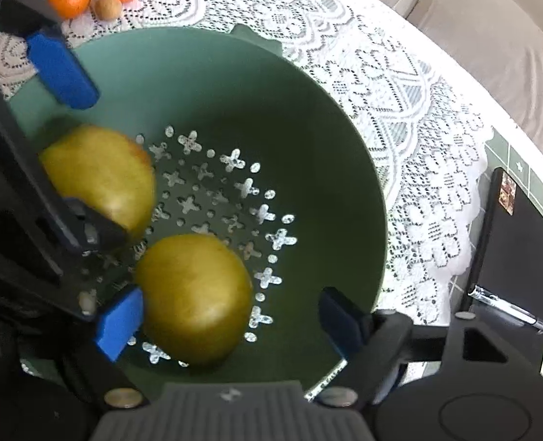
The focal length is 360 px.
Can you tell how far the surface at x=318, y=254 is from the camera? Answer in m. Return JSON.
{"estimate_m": 0.211}
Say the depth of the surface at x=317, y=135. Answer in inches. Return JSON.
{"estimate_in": 8.2}
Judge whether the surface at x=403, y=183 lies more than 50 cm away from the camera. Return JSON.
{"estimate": false}
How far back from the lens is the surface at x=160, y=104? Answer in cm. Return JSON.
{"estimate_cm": 21.7}
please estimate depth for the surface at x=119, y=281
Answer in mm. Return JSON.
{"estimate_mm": 201}
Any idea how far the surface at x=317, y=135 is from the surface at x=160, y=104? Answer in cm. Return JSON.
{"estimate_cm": 10.0}
